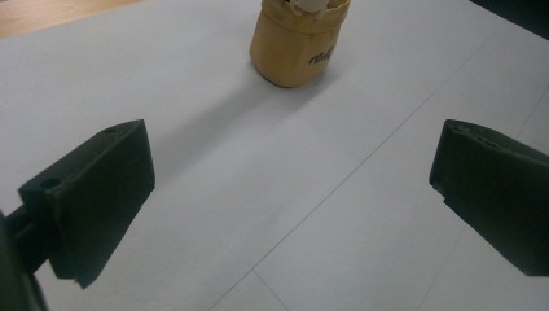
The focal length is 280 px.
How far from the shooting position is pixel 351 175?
23.3 cm

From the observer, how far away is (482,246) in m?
0.215

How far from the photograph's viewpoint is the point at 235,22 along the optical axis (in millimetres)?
325

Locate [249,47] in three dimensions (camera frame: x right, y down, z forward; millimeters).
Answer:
(-28, -118, 305)

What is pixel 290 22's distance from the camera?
8.81 inches

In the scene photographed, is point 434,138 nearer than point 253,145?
No

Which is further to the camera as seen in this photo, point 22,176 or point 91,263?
point 22,176

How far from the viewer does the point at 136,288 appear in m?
0.164

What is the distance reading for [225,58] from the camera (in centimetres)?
28.8

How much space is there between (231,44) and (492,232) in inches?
11.38

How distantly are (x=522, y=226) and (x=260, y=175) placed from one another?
0.170m

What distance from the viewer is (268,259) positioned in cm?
18.5

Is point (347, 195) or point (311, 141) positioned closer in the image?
point (347, 195)

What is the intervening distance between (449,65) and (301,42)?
228 millimetres

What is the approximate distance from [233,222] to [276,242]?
0.107ft

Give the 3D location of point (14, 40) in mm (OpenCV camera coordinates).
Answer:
(-237, -105, 255)

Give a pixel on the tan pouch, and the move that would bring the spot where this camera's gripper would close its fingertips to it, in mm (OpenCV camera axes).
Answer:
(297, 40), offset (14, -91, 127)

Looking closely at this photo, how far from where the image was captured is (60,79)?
0.239 metres
